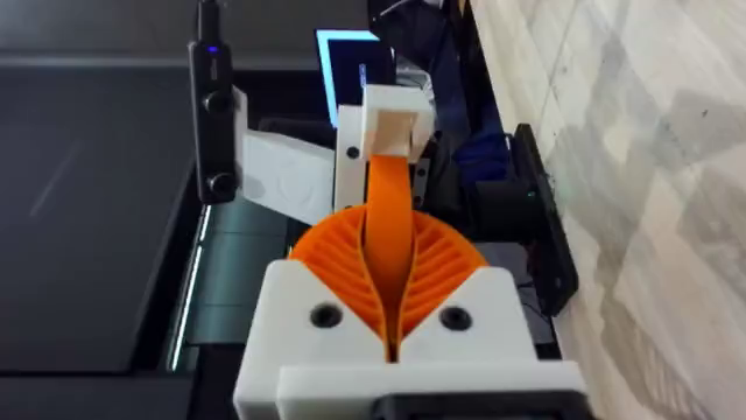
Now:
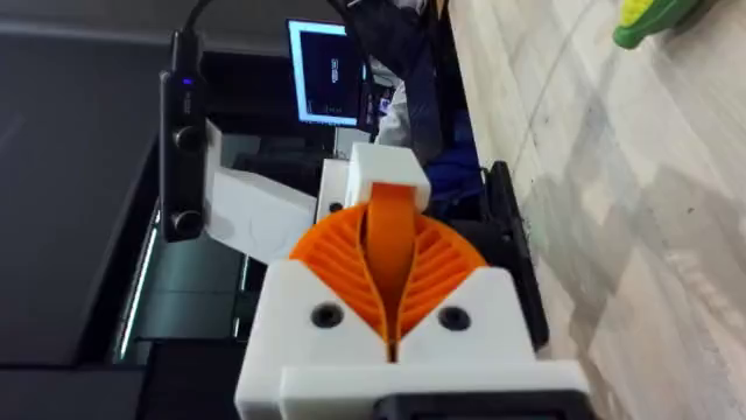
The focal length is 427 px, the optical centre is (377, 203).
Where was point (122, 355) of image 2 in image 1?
[175, 361]
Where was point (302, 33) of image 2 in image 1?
[330, 41]
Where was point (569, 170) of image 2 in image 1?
[589, 115]
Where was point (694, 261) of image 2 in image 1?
[714, 170]
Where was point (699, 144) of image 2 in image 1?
[713, 49]
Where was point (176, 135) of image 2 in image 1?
[206, 101]
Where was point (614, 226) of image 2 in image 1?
[635, 158]
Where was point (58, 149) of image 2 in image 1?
[111, 168]
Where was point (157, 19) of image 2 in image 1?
hidden
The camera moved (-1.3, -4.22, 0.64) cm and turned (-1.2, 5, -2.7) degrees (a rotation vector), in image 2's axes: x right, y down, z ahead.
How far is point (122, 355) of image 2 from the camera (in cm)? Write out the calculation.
Match in image 1: (175, 361)
Lens distortion: small
Without the rotation = (175, 361) rotated by (1.2, -5, 2.7) degrees = (122, 347)
Shift in y = 347 - 355 = -8 px, too small to triangulate
Depth by eye ≈ 260.9 cm
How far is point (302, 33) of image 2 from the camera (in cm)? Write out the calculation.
Match in image 1: (330, 41)
Lens distortion: small
Without the rotation = (330, 41) rotated by (1.2, -5, 2.7) degrees = (299, 26)
Shift in y = 26 - 33 = -7 px, too small to triangulate
Depth by eye ≈ 185.5 cm
